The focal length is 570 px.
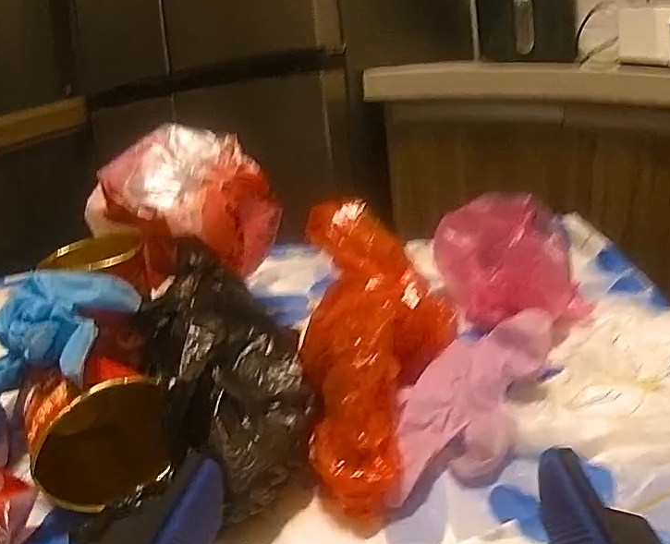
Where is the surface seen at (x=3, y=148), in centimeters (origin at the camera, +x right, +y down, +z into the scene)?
(-76.1, -29.6, 113.2)

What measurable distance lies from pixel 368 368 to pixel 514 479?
3.11 inches

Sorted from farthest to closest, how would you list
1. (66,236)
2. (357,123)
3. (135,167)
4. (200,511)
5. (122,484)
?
(66,236)
(357,123)
(135,167)
(122,484)
(200,511)

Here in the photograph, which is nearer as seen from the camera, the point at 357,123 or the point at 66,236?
the point at 357,123

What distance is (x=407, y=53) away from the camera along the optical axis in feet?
3.533

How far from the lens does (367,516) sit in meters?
0.205

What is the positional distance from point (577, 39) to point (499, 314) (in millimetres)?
997

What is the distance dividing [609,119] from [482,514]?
0.746 m

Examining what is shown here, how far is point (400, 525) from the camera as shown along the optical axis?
20.4 centimetres

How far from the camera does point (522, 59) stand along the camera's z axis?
105.0 centimetres

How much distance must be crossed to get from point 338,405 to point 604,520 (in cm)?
14.6

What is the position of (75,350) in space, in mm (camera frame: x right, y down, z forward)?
(-113, 32, 229)

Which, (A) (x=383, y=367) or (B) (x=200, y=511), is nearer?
(B) (x=200, y=511)

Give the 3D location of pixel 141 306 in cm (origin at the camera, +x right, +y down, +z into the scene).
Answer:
(-10.4, 1.7, 29.4)

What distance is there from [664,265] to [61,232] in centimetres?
133.1

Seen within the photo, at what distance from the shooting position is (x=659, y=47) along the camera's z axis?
0.859 meters

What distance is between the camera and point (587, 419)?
0.252 m

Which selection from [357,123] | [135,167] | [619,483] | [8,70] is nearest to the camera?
[619,483]

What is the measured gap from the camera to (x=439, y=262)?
0.404m

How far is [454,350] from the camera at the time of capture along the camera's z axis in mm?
267

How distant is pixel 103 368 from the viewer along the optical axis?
24.3 cm

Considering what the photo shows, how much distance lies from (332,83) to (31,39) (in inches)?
33.59

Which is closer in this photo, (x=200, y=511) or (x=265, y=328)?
(x=200, y=511)
